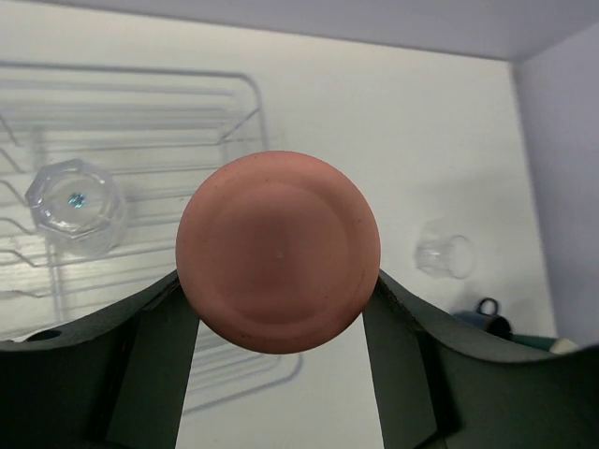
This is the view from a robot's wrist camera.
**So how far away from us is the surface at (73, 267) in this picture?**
Maybe 38 cm.

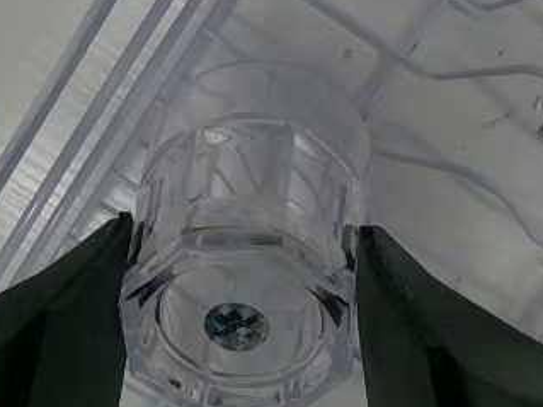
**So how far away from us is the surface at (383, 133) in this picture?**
Maybe 26 cm.

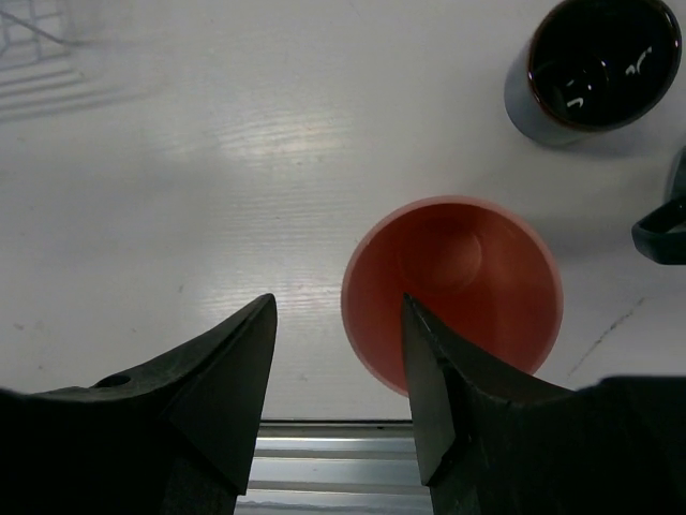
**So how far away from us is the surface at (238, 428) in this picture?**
Maybe 10 cm.

